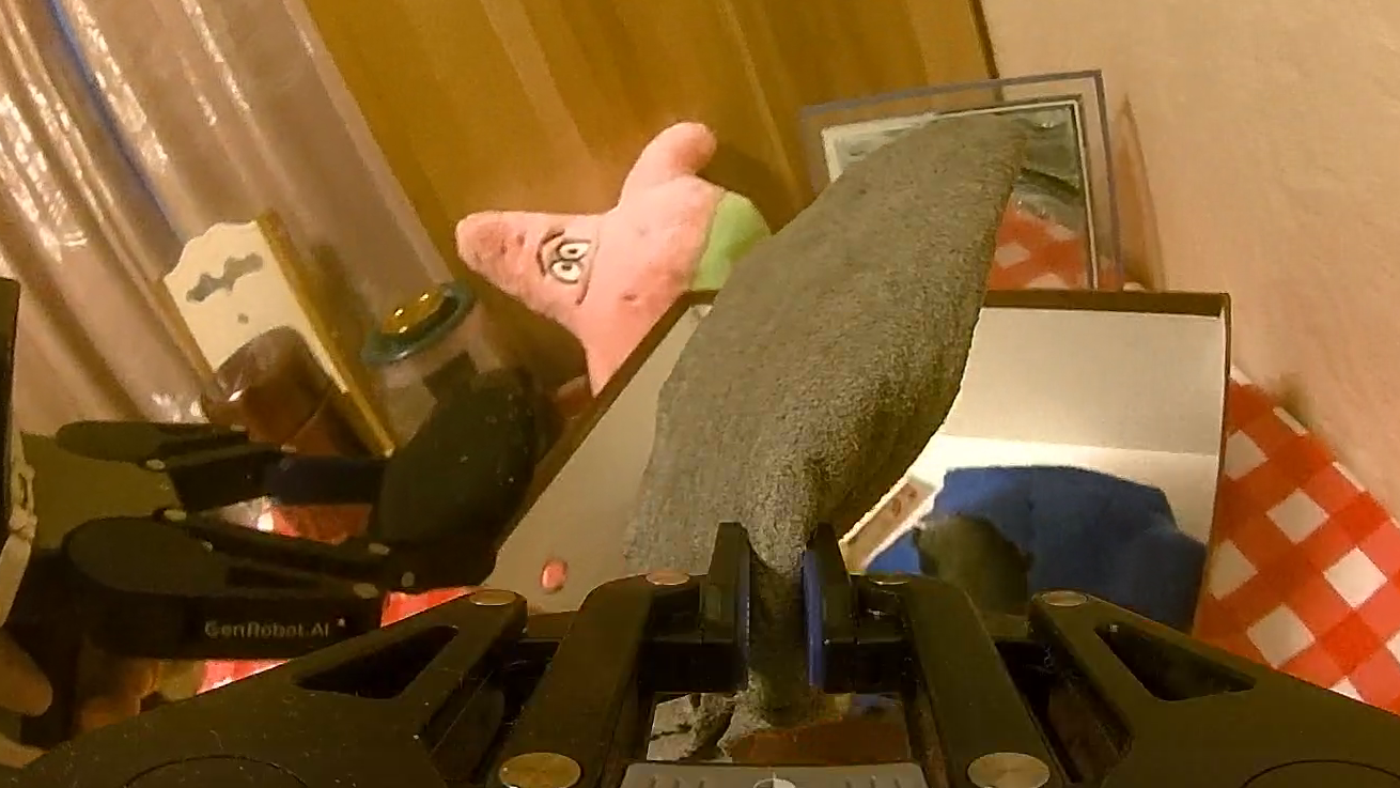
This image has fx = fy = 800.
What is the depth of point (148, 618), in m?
0.135
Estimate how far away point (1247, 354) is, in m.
0.441
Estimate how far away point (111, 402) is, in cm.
139.9
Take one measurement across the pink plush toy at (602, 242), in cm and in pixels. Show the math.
Real span ~ 19.0 cm
Edge pixels: (529, 306), (715, 145)
Span in the image = sqrt((715 - 529)**2 + (306 - 145)**2) = 246 px
